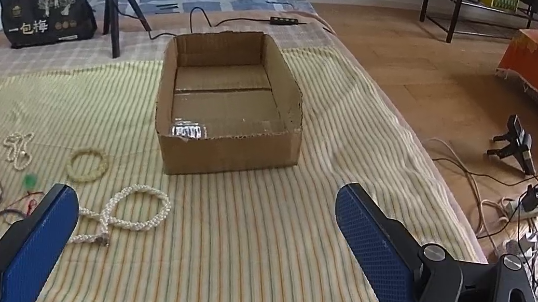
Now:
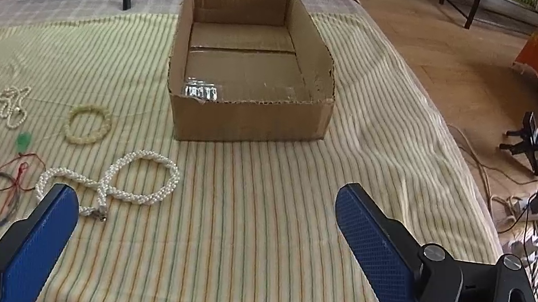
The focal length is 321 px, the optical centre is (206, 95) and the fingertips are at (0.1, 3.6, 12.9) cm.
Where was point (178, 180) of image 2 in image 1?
[170, 208]
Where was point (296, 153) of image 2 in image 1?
[273, 178]
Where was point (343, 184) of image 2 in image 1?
[328, 196]
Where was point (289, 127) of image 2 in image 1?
[265, 156]
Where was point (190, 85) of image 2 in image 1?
[177, 125]
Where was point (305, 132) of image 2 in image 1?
[280, 160]
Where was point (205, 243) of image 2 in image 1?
[195, 260]
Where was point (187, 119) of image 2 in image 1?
[174, 155]
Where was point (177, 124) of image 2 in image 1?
[165, 160]
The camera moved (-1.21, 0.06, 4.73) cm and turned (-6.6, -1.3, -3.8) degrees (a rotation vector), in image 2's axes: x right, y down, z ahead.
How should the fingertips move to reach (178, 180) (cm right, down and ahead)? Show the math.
Same point in image 1: (170, 208)
Lens distortion: too large to triangulate
Depth: about 29.5 cm
Right of the camera: about -2.6 cm
Down from the camera: about 8.1 cm
From the fingertips = (right, down, depth) - fingertips = (-2.6, 8.1, 29.5) - (0.1, 3.6, 12.9) = (-2.7, 4.5, 16.6) cm
Between the fingers? no
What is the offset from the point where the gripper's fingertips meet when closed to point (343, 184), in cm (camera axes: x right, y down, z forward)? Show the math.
Same point in image 1: (328, 196)
Lens distortion: too large to triangulate
Depth: about 28.6 cm
Right of the camera: about 13.5 cm
Down from the camera: about 8.8 cm
From the fingertips = (right, down, depth) - fingertips = (13.5, 8.8, 28.6) - (0.1, 3.6, 12.9) = (13.4, 5.2, 15.7) cm
Between the fingers? no
